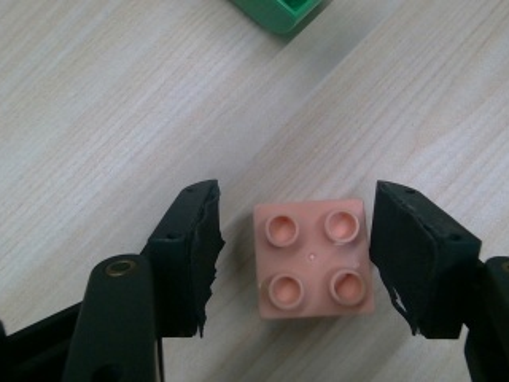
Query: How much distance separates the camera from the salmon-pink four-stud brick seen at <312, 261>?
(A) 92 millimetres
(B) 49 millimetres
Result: A
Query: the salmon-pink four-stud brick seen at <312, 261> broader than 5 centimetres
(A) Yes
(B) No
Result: B
